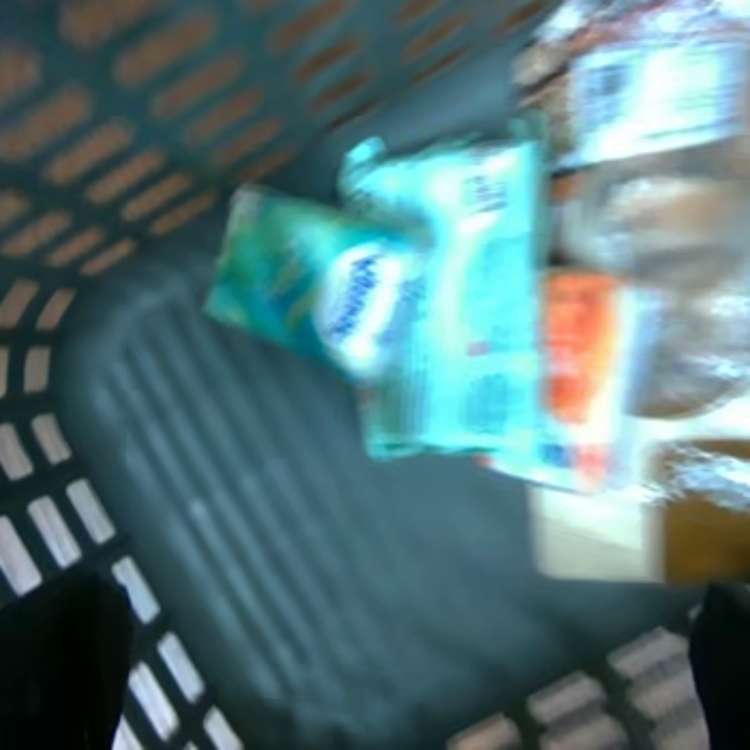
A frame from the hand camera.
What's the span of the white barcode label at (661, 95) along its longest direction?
5.7 centimeters.

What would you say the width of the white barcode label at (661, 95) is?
3.5 centimeters.

